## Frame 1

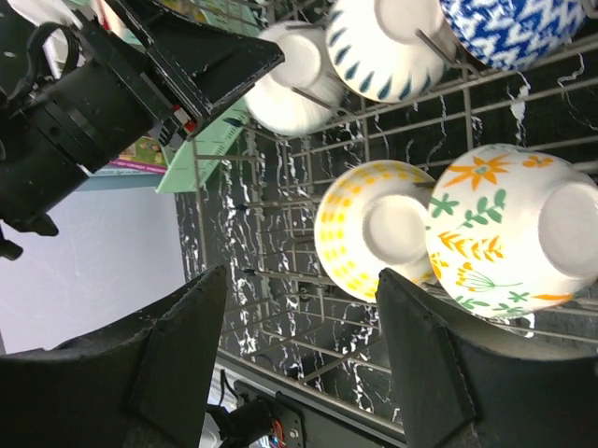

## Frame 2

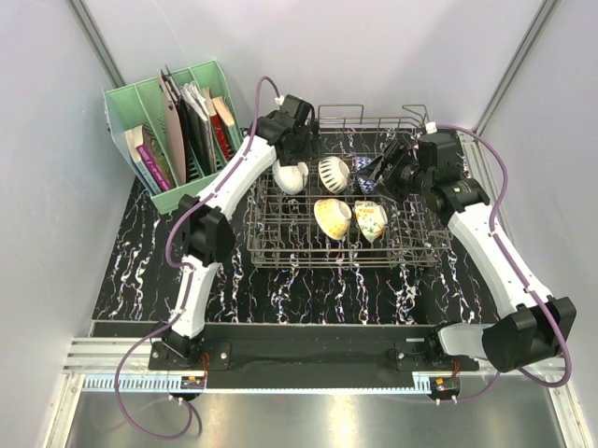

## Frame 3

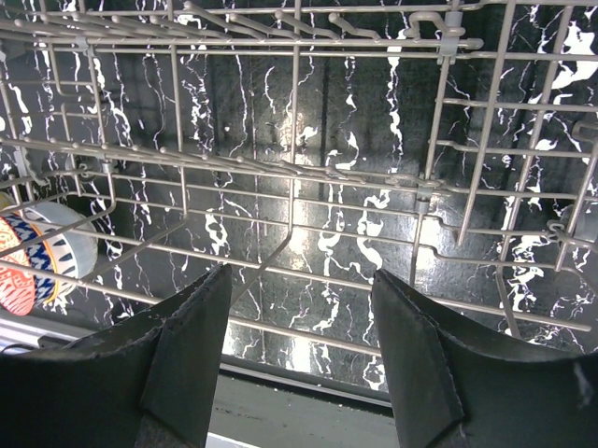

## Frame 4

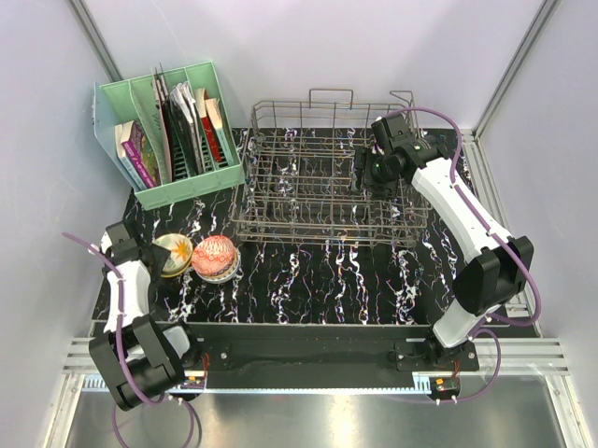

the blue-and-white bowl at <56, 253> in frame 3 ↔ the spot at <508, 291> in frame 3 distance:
0.46m
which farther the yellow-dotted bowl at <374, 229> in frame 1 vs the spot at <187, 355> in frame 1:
the yellow-dotted bowl at <374, 229> in frame 1
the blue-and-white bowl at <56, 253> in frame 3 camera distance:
0.39m
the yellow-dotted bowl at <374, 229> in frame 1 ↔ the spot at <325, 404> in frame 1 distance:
0.39m
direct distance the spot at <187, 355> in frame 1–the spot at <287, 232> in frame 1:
0.46m
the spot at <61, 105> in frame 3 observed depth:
0.41m
